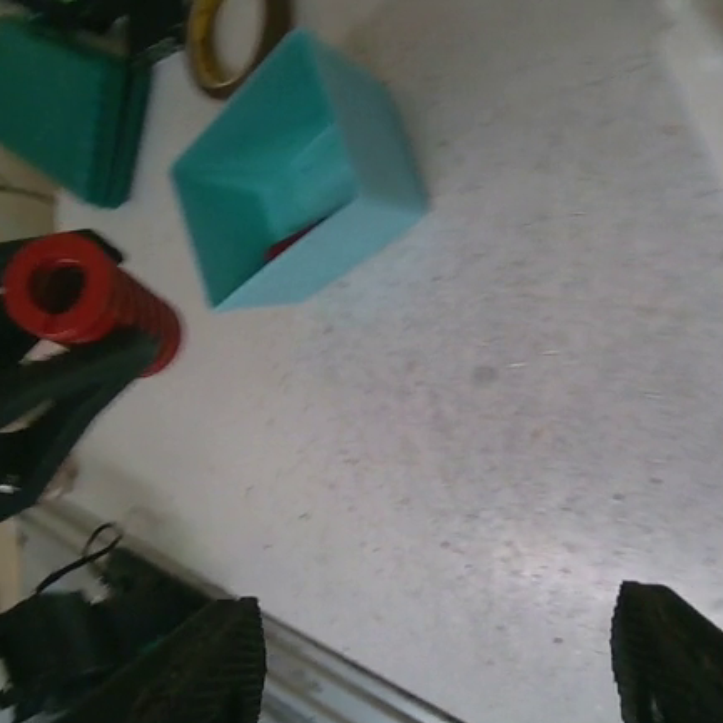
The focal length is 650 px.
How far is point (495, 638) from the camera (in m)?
0.39
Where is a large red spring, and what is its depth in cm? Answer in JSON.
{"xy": [69, 293], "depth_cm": 18.4}
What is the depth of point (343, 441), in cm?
44.7
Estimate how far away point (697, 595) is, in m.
0.32
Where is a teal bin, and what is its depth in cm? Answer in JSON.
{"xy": [308, 151], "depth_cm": 44.2}
